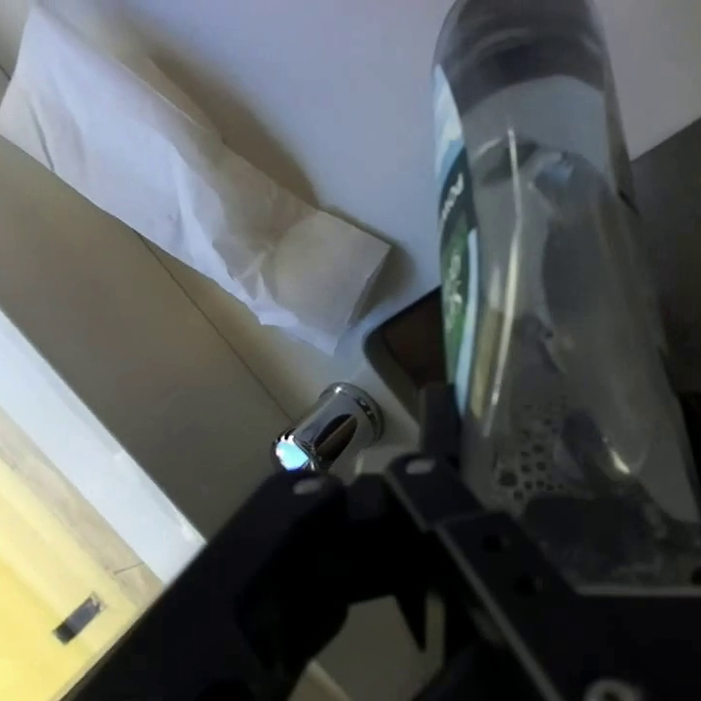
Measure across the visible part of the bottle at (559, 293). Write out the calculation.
Real size ~ 4.8 cm
Opposite edges: (444, 318), (649, 275)
Apparent size = sqrt((649 - 444)**2 + (318 - 275)**2) = 209 px
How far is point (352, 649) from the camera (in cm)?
46.4
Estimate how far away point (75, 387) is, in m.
0.41
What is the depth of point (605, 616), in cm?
8.0
